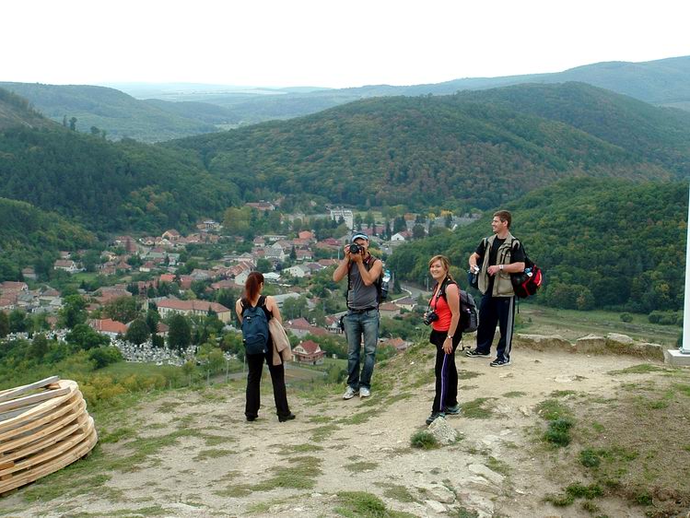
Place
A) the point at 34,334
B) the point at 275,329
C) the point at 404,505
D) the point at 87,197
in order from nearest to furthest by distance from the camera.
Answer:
the point at 404,505 < the point at 275,329 < the point at 34,334 < the point at 87,197

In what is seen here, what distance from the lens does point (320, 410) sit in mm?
7414

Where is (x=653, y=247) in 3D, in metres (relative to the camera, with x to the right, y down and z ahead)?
(11.56, -0.43, 28.32)

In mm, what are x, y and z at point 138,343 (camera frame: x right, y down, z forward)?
(-8495, 3470, 31120)

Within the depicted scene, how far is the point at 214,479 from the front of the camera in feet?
17.5

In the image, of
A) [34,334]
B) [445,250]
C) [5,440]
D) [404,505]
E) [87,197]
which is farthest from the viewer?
[87,197]

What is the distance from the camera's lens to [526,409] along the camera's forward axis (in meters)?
6.31

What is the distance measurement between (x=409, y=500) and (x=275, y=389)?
99.9 inches

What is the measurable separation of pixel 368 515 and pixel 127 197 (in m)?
71.2

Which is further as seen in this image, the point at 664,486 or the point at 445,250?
the point at 445,250

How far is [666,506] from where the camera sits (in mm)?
4966

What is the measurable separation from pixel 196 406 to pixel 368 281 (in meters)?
2.39

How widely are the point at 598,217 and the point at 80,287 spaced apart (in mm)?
31751

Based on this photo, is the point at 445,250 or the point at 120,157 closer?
the point at 445,250

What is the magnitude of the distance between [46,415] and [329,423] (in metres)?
2.39

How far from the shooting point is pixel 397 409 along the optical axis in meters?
6.86

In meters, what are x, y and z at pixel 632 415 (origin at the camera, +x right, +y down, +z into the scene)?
(2.24, 1.21, 5.88)

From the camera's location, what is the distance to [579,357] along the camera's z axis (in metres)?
8.65

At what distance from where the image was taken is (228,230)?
231 feet

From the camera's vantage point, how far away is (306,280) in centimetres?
4825

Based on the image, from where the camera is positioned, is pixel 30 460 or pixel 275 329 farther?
pixel 275 329

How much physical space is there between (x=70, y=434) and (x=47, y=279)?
4683cm

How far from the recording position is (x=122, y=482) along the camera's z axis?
5.31 meters
